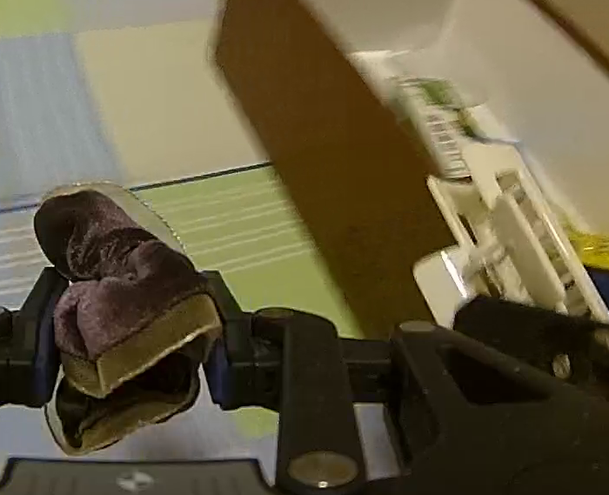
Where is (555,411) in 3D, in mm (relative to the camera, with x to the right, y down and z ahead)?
(33, 22, 78)

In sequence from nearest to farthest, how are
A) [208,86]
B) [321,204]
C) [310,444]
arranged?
[310,444] → [321,204] → [208,86]

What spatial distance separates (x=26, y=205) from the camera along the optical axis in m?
0.358

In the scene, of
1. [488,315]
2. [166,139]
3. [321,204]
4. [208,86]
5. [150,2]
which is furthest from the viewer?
[150,2]

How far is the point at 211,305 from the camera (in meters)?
0.123

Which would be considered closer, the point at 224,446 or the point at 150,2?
the point at 224,446

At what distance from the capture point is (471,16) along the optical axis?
568mm

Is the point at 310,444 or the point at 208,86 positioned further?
the point at 208,86

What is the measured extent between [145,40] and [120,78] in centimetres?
5.9

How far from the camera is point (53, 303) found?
123mm

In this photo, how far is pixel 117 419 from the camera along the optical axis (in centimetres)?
13.0

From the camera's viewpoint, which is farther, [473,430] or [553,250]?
[553,250]

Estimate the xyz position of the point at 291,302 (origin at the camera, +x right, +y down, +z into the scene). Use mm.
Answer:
(-7, 32, 377)

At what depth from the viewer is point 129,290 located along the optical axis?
12.2cm

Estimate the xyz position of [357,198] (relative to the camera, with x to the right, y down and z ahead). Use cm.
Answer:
(2.9, -2.6, 35.4)

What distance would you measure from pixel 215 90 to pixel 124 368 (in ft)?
1.286

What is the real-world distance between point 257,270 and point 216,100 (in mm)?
156

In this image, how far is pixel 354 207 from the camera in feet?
1.173

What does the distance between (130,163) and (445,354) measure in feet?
1.120

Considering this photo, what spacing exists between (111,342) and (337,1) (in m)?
0.455

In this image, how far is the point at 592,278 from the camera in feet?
0.669

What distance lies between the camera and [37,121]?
0.403 meters

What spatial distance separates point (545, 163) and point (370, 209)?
0.257 metres
